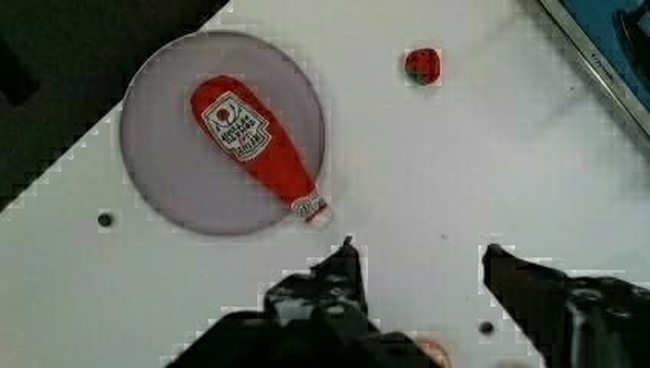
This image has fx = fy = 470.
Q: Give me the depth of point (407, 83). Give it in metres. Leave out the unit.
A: 0.572
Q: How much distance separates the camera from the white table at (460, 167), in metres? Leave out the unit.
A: 0.580
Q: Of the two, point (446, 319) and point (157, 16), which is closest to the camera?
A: point (446, 319)
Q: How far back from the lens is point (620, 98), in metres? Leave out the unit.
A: 0.574
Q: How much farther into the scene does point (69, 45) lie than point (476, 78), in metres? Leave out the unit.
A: 0.699
